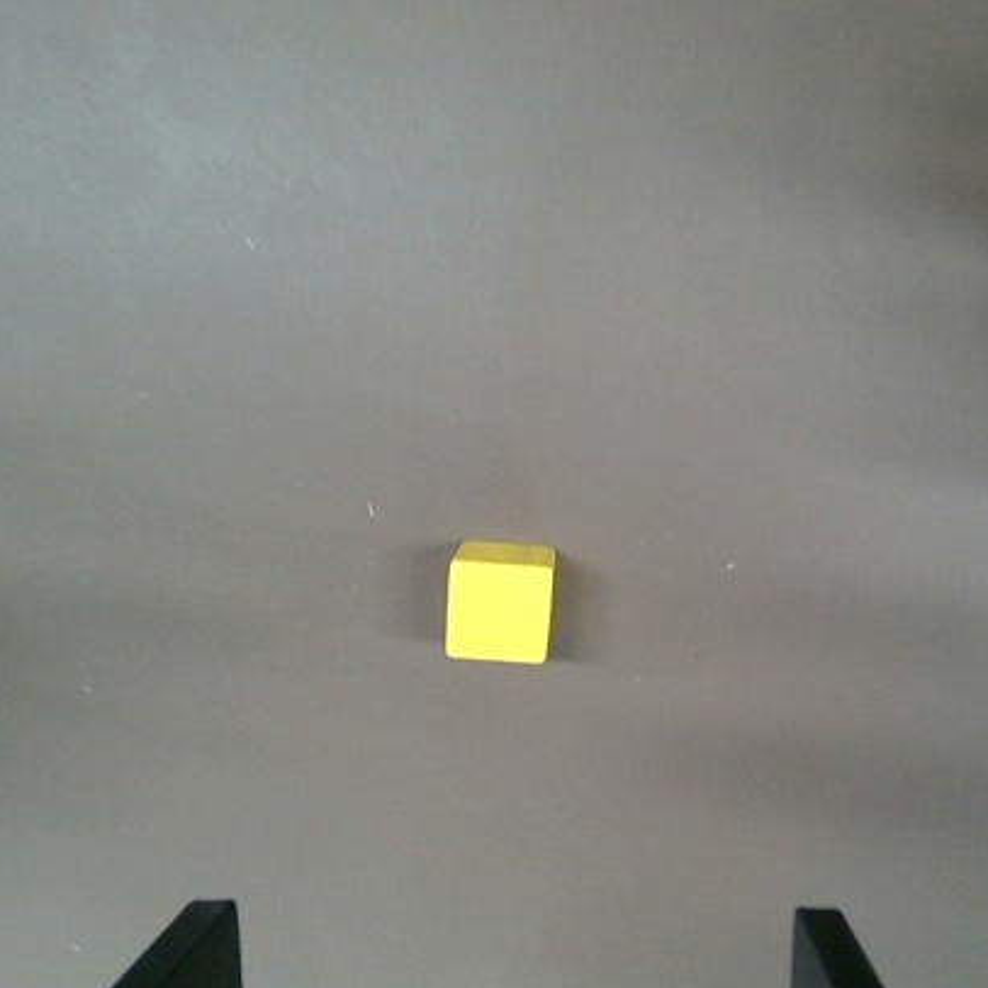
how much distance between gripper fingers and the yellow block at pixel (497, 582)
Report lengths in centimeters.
29.7 centimeters
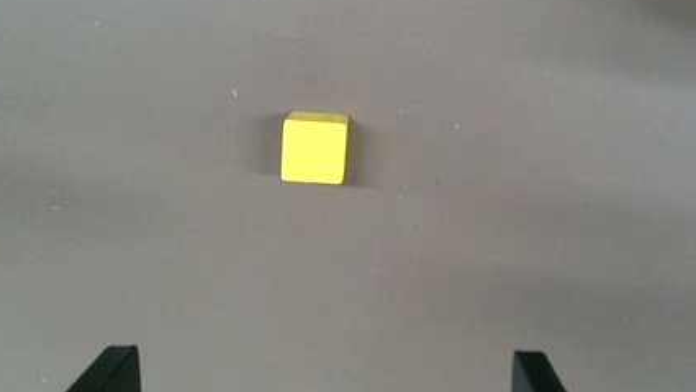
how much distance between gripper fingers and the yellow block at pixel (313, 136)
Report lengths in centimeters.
34.3 centimeters
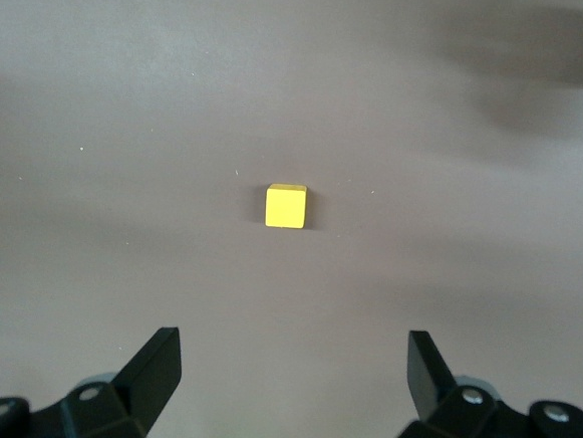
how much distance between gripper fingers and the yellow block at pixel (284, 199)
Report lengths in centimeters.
34.3 centimeters
